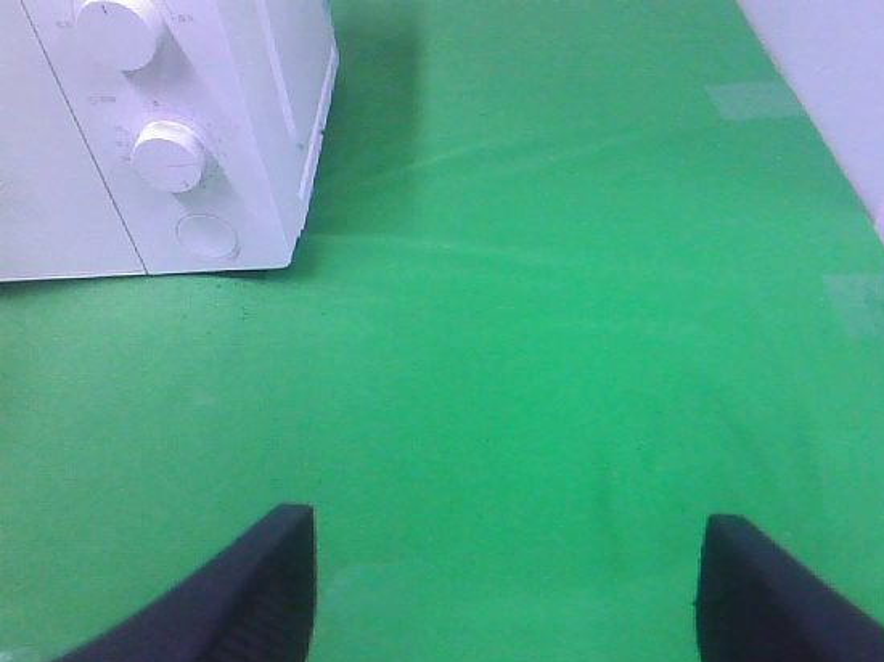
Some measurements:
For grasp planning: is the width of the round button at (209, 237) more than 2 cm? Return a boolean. true
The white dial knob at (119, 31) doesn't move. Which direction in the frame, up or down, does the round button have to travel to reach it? up
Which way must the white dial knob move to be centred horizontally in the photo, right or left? right
